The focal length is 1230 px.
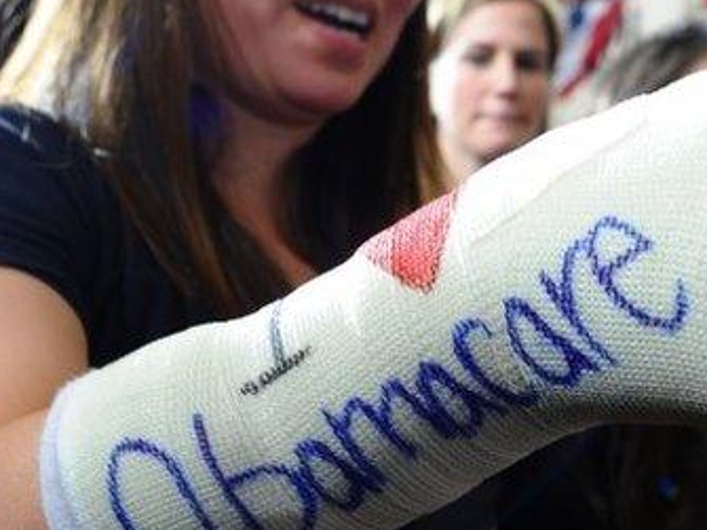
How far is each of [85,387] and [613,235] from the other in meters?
0.24

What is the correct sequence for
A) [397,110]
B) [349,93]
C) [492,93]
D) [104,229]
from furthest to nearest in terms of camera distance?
[492,93] > [397,110] > [349,93] > [104,229]

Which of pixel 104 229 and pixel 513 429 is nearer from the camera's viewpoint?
pixel 513 429

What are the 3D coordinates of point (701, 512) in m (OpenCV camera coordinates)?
(0.26, 0.18, 0.91)

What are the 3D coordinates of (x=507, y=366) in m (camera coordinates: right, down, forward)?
(0.06, 0.04, 0.50)

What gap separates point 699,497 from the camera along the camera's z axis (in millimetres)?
912

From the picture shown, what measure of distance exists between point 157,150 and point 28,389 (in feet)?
0.74

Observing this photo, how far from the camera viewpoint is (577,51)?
7.60 metres

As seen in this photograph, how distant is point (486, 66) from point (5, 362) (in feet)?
5.57

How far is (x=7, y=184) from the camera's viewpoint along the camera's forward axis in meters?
0.64

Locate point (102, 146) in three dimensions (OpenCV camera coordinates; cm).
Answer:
(-15, -7, 73)

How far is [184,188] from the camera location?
2.46 ft

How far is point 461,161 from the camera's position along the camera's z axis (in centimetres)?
217

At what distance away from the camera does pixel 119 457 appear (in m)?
0.52

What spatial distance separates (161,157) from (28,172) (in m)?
0.11

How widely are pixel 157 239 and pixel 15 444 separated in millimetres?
203

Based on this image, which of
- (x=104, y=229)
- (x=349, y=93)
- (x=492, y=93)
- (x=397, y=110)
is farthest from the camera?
(x=492, y=93)

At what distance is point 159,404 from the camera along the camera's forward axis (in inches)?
21.0

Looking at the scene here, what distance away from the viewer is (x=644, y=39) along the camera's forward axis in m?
1.39

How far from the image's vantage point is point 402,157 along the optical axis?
0.97 meters

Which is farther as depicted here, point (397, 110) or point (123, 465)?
point (397, 110)

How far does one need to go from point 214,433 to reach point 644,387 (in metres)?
0.18
